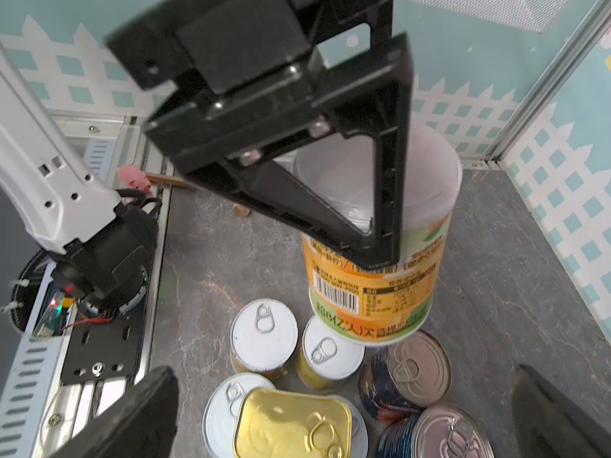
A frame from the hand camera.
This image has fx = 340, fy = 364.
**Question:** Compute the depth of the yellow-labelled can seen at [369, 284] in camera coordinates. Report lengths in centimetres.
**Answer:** 14.9

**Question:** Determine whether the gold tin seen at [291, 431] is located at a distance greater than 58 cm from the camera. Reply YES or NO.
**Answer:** NO

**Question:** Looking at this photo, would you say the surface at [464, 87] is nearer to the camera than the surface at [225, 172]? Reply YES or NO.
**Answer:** NO

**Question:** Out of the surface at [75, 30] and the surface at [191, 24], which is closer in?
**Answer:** surface at [191, 24]

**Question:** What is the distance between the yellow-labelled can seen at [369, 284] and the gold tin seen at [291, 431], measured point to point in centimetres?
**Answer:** 22.0

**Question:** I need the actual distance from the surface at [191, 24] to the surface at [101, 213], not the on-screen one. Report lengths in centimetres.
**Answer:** 29.7

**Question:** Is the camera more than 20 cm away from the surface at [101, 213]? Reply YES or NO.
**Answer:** YES

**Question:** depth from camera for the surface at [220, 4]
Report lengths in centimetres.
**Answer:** 6.9

